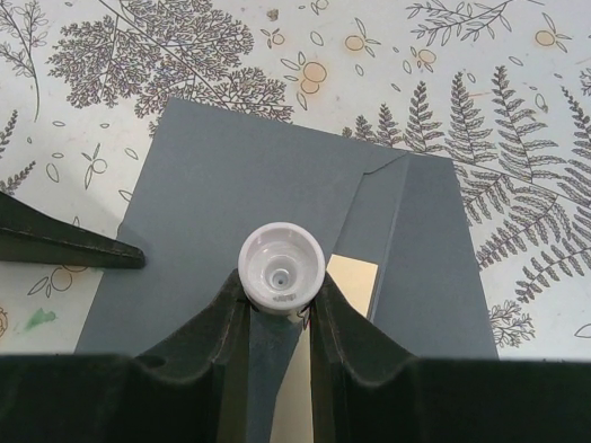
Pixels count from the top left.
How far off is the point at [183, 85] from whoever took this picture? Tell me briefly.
202mm, roughly.
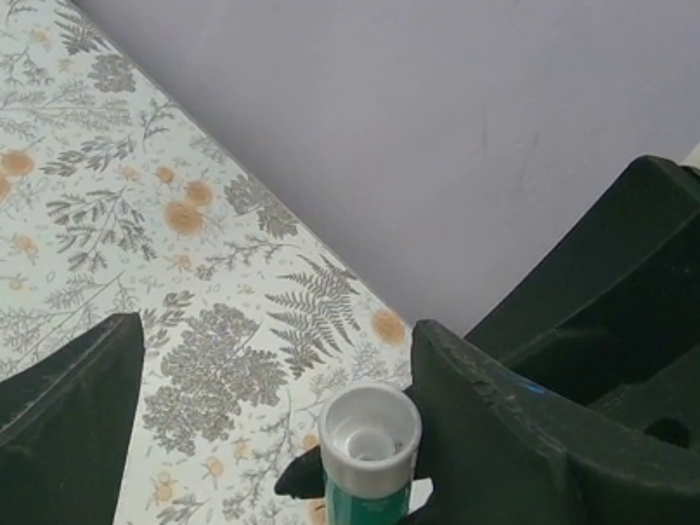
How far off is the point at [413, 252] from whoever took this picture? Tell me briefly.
726mm, roughly.
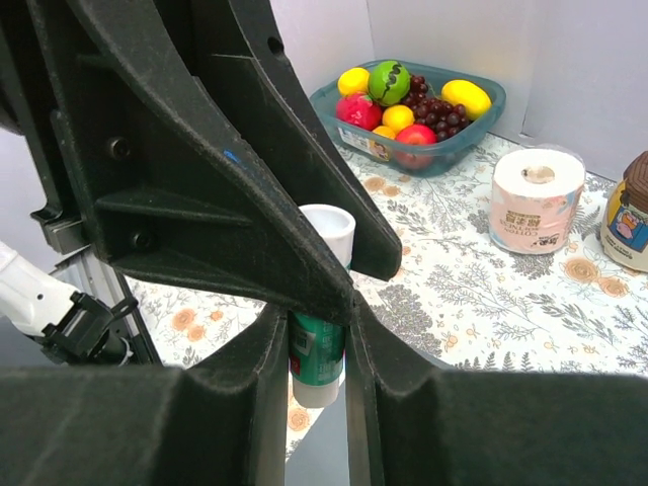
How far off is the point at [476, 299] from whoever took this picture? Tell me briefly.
530mm, roughly.
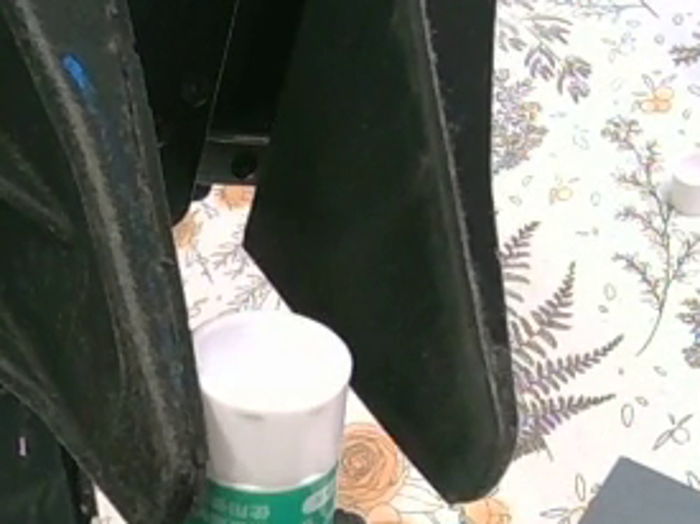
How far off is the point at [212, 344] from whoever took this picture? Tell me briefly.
113mm, roughly.
